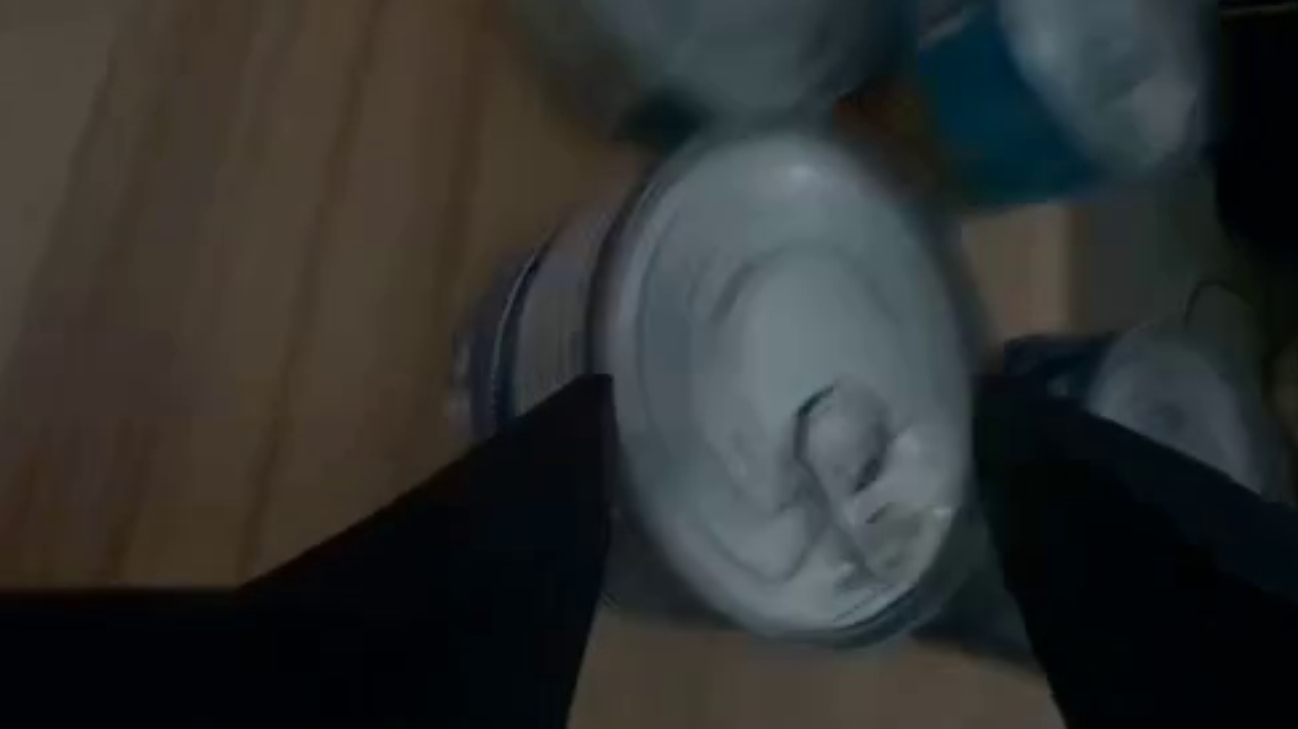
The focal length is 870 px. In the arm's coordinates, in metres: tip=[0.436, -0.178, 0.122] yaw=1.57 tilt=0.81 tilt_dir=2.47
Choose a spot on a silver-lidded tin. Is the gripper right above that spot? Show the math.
Silver-lidded tin: pixel (754, 292)
Going straight down, the gripper lands at: (670, 422)
Gap right in the picture ≈ 0.016 m
Gap up in the picture ≈ 0.022 m
Picture right, in the arm's axes = (cos(yaw), sin(yaw)) = (cos(1.57), sin(1.57)) = (0.001, 1.000)
Picture up, in the arm's axes = (-sin(yaw), cos(yaw)) = (-1.000, 0.001)
Move = gap right × picture right + gap up × picture up = 0.016 × (0.001, 1.000) + 0.022 × (-1.000, 0.001) = (-0.022, 0.016) m
Target = tip + move = (0.436, -0.178) + (-0.022, 0.016) = (0.414, -0.162) m
Length of the move = √((-0.022)² + 0.016²) = 0.027 m
Lined up (within 0.02 m)? 0.027 ≥ 0.02, so no
